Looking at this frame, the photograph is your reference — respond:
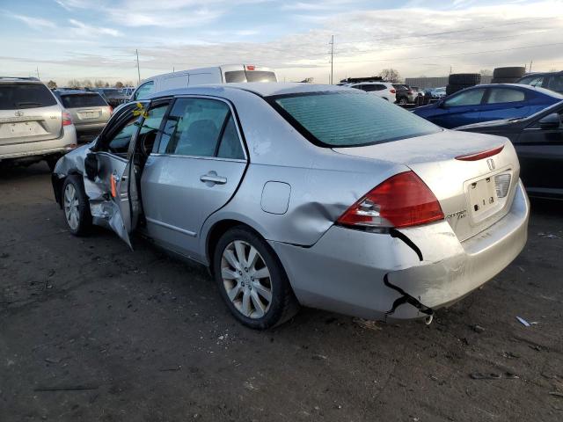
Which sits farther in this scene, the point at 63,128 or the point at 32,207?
the point at 63,128

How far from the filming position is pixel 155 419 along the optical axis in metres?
2.29

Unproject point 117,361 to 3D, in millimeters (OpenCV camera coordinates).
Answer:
(-1006, 925, 2777)

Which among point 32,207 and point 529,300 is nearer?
point 529,300

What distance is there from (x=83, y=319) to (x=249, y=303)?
127 cm

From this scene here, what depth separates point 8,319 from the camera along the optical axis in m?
3.34

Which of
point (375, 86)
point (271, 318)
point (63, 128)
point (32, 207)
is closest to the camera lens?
point (271, 318)

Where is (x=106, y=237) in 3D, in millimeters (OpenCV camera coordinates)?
(-1962, 301, 5090)

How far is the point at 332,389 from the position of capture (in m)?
2.46

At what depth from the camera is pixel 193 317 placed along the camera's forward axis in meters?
3.29

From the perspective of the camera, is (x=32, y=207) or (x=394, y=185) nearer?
(x=394, y=185)

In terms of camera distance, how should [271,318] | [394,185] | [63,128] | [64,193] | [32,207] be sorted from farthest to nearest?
[63,128] > [32,207] > [64,193] > [271,318] > [394,185]

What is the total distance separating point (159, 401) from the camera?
2420 mm

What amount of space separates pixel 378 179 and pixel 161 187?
1.95 meters

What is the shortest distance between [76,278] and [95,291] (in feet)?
1.31

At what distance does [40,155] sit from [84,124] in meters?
3.78

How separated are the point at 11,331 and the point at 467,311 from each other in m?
3.20

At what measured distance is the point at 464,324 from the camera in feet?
9.89

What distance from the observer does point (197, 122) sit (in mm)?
3480

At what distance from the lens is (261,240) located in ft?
9.18

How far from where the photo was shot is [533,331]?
2.91 metres

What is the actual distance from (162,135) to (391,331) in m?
2.34

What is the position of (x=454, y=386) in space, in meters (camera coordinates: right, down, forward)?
(0.93, 0.94, 2.43)
